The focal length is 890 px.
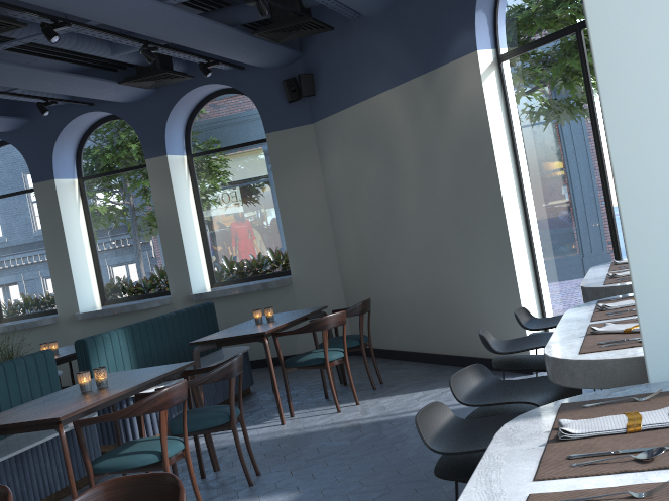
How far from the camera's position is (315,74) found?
991 cm

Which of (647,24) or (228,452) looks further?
(228,452)

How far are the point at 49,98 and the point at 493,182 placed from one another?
218 inches

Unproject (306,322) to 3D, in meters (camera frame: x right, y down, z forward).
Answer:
(-0.32, 0.83, 10.41)

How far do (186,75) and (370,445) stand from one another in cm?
562

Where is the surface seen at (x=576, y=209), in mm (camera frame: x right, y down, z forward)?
(1852, -317, 6735)

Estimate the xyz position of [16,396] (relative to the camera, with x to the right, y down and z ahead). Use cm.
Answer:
(-221, 102, 642)

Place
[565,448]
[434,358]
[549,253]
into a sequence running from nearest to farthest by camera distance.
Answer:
[565,448], [549,253], [434,358]

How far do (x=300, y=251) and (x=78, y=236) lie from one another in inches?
123

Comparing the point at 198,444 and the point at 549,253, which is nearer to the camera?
the point at 198,444

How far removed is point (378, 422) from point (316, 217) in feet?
13.4

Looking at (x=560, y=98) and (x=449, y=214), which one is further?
(x=449, y=214)

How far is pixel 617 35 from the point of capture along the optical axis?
1895 millimetres

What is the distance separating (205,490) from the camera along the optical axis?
5643 mm

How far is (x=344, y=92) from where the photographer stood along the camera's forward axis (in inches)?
369

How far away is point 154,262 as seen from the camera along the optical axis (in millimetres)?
11567

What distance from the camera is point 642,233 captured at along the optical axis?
191 cm

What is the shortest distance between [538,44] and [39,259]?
7822 mm

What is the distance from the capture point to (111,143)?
38.2ft

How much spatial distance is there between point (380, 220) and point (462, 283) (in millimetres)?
1475

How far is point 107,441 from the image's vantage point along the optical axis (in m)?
7.30

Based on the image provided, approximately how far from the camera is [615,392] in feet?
6.26

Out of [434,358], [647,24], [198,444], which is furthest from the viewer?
[434,358]
